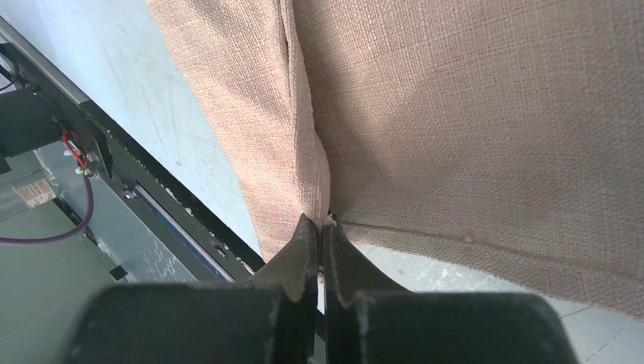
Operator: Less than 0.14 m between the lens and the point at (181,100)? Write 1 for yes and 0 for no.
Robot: 0
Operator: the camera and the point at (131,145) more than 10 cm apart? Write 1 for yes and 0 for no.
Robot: 1
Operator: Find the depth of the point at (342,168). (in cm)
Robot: 13.4 cm
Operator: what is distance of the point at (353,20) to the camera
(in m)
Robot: 0.098 m
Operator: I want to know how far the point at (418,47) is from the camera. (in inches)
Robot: 3.5 in
